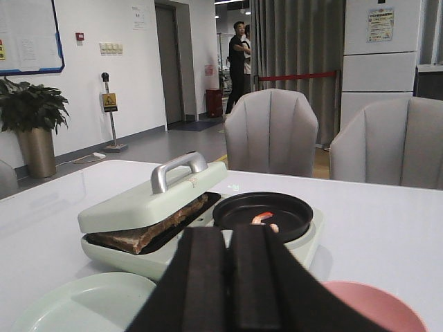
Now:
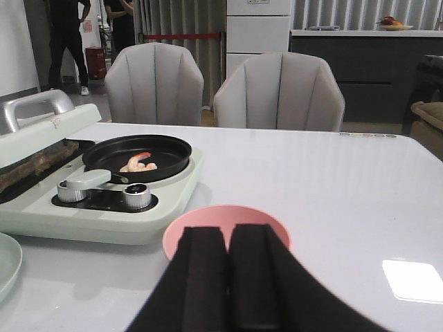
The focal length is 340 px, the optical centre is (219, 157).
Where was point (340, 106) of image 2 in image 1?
out of view
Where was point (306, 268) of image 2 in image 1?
out of view
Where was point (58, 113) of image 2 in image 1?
[195, 172]
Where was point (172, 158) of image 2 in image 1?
[293, 220]
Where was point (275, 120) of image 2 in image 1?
[399, 170]
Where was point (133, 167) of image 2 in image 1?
hidden
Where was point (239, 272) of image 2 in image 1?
on the gripper
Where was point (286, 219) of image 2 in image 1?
[418, 301]
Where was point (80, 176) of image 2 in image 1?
hidden
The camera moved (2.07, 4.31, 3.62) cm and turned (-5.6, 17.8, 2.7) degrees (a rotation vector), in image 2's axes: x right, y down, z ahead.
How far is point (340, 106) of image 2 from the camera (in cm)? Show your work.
Match in image 1: out of view, so can't triangulate
Estimated depth ≈ 117.2 cm
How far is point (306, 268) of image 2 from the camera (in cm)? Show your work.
Match in image 1: out of view, so can't triangulate
Estimated depth ≈ 39.8 cm
